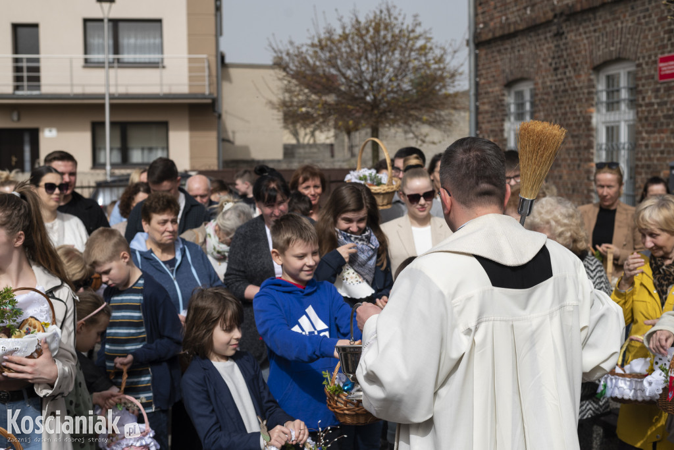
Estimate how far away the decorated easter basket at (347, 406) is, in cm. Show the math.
Edge pixels: (338, 363), (378, 420)
True size ≈ 32.4 cm
Size in pixels = sqrt((378 - 338)^2 + (420 - 363)^2) = 70 px
Focal length ≈ 680 px
Distance from the camera = focal length * true size / size in pixels = 680 * 32.4 / 70 = 314.7 cm
